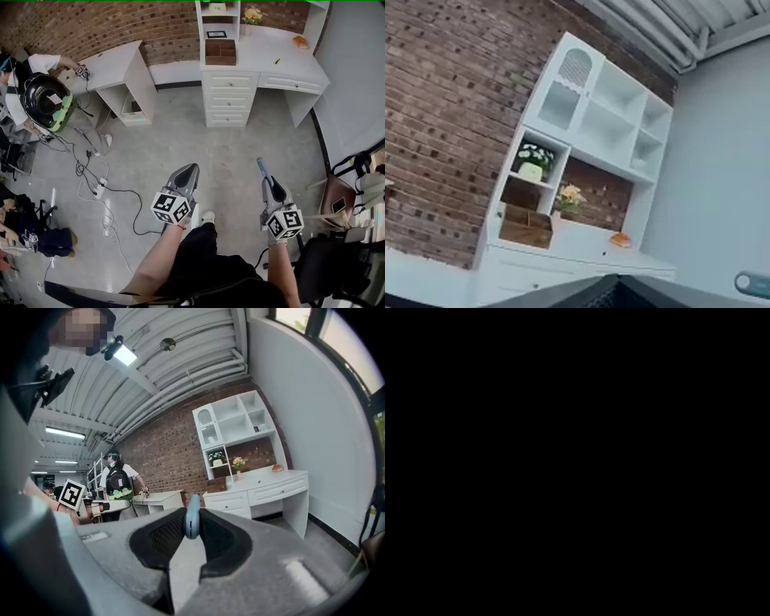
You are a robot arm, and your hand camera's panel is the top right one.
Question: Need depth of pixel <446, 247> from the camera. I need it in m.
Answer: 1.14

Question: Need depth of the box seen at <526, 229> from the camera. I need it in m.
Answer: 0.75

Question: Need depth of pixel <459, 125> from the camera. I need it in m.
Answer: 1.25

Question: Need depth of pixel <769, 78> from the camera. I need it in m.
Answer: 1.24

